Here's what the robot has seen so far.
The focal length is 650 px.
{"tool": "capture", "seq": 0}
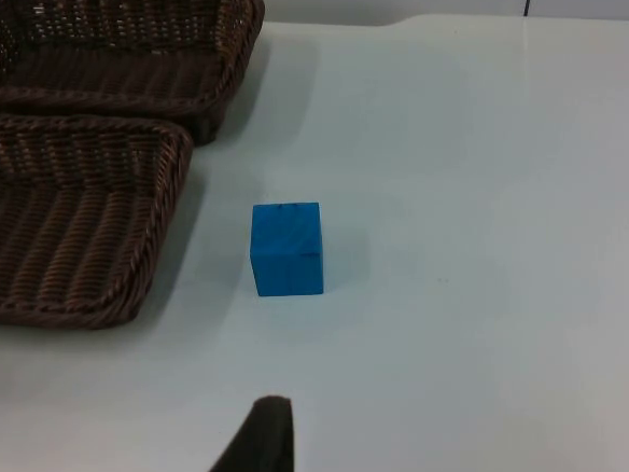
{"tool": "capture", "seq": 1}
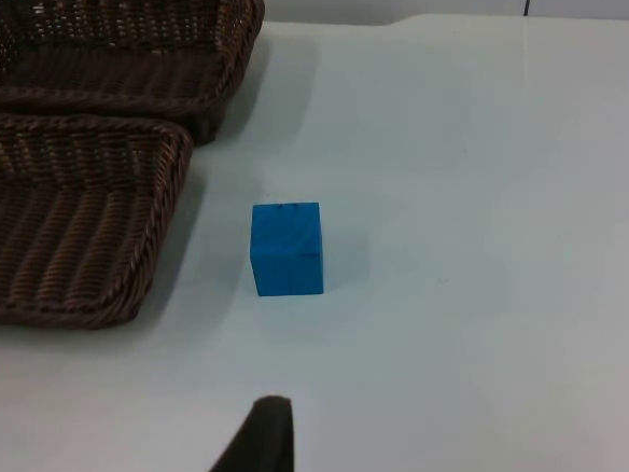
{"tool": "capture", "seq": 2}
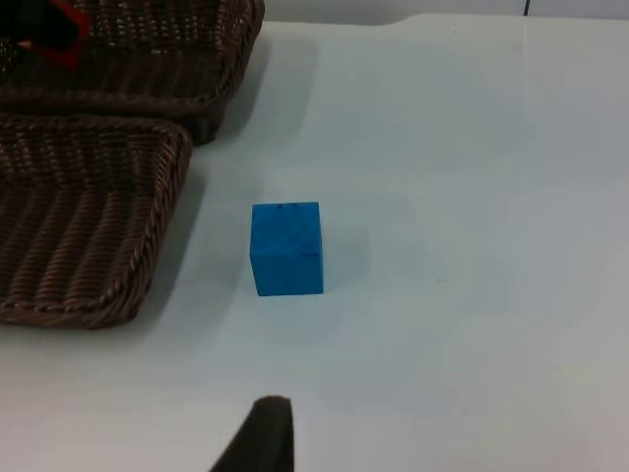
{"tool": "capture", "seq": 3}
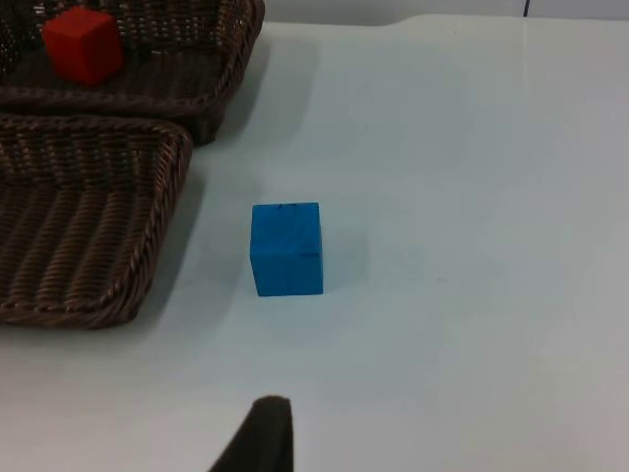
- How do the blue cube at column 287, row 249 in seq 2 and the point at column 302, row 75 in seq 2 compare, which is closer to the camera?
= blue cube at column 287, row 249 in seq 2
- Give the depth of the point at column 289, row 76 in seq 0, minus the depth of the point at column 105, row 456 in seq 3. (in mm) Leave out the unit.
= 259
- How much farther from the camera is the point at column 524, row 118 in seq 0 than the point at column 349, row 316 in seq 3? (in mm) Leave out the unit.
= 134
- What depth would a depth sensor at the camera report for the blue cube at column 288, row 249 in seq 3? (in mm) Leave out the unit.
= 452
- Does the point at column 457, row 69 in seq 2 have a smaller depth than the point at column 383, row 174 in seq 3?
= nope
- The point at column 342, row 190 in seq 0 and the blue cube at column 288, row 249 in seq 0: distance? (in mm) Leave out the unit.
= 123
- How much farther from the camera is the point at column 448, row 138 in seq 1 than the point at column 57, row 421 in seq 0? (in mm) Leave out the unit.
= 164
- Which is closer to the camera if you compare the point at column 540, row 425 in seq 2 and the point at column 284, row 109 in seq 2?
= point at column 540, row 425 in seq 2
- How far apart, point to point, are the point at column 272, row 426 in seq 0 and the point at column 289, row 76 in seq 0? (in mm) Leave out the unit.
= 598
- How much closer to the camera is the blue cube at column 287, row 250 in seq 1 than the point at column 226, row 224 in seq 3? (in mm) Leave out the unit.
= 87
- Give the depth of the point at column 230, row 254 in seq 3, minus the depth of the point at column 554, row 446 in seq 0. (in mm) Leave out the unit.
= 120
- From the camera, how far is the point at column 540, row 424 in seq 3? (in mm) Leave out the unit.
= 407
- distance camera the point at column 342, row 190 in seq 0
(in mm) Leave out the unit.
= 556
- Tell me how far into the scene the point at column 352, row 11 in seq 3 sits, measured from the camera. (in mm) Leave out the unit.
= 744
